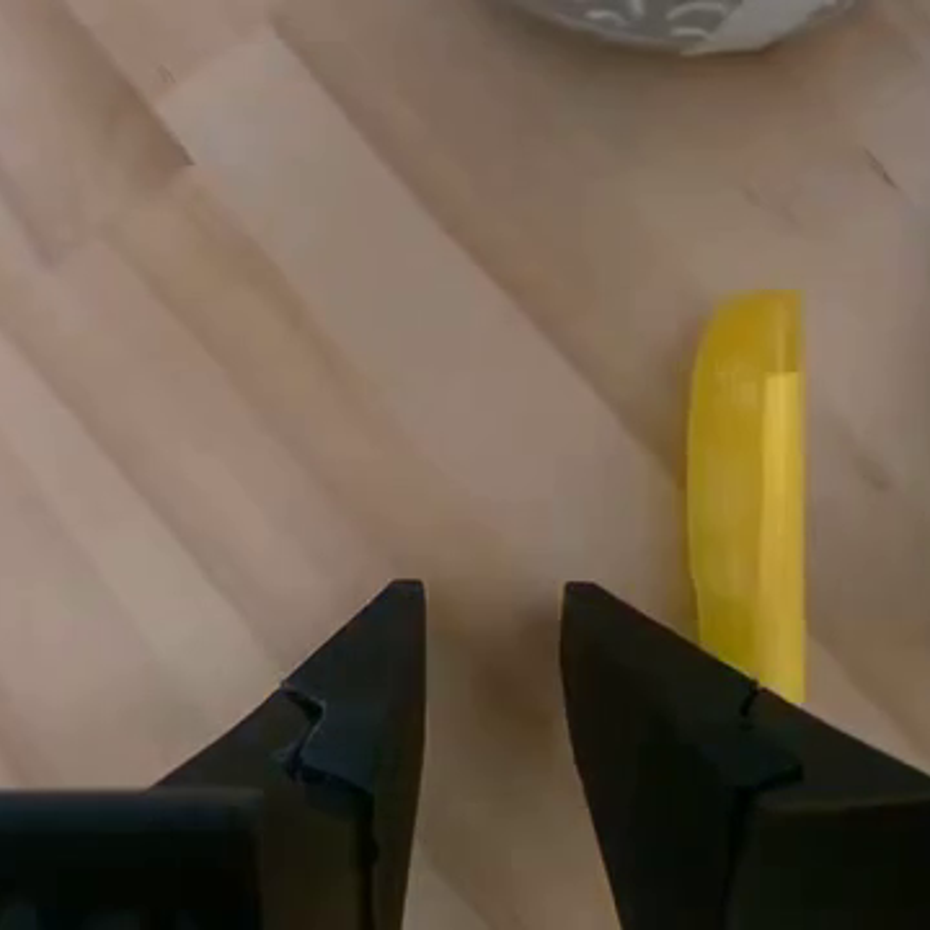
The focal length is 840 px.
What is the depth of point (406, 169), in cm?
12.3
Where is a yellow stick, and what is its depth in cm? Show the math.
Position in the image: (745, 492)
Opposite edges: (683, 496), (804, 496)
Apparent size = 804 - 683 = 121 px
Real size ≈ 1.5 cm
Depth = focal length * real size / apparent size = 840 * 1.5 / 121 = 10.4 cm
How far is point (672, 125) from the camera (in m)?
0.124
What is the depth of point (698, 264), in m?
0.120
